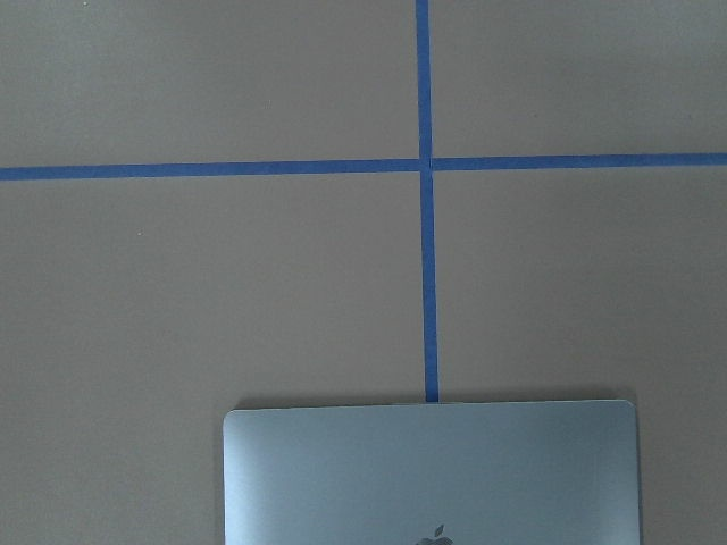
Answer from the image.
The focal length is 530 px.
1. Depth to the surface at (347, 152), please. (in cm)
Roughly 40.6 cm
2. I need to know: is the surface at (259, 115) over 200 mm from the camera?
Yes
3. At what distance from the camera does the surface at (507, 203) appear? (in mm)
Roughly 405 mm
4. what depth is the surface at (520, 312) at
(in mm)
Roughly 402 mm
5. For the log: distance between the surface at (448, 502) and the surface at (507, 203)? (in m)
Roughly 0.228 m
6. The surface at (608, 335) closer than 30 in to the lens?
Yes
